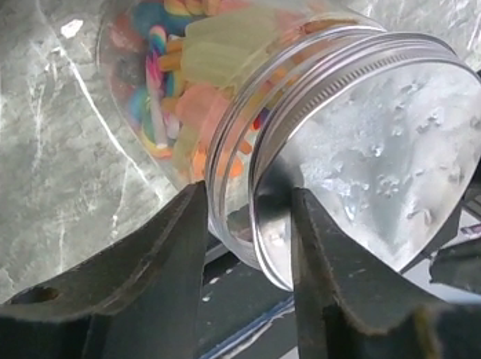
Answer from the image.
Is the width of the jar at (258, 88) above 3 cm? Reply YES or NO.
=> YES
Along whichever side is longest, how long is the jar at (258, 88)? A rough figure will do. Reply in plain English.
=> The span of the jar at (258, 88) along its longest direction is 14 cm.
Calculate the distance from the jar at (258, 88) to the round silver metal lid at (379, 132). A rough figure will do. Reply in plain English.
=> The jar at (258, 88) and the round silver metal lid at (379, 132) are 4 cm apart.
